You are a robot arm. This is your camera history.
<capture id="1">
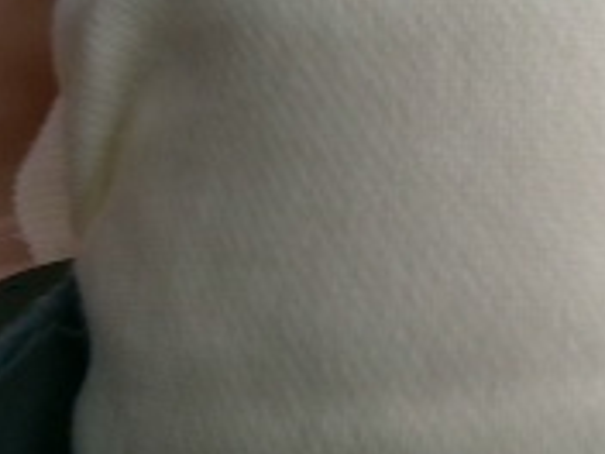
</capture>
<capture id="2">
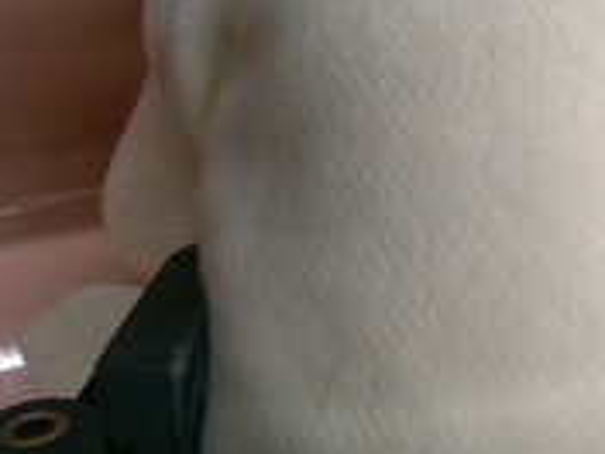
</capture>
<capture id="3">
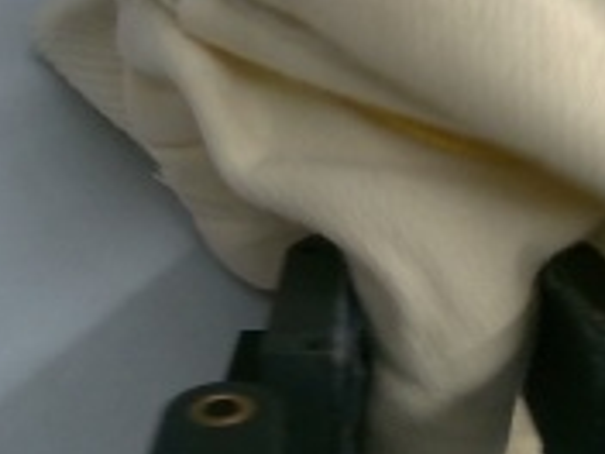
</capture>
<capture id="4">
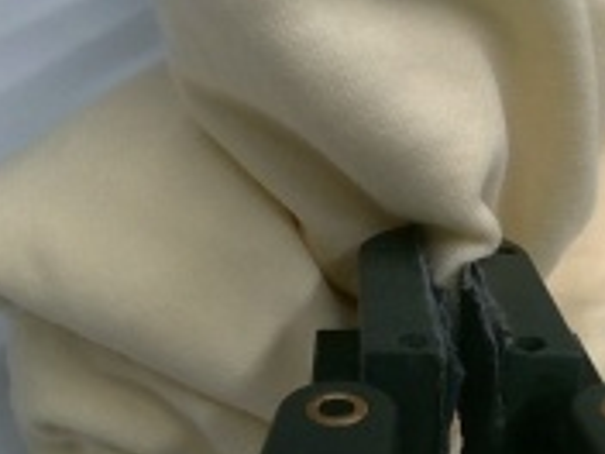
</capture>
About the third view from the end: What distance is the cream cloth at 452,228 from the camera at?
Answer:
6 cm.
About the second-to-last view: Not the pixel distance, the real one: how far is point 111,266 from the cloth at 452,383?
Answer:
6 cm.
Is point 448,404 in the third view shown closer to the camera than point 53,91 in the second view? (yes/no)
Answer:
Yes.
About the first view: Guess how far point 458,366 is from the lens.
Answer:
6 cm.
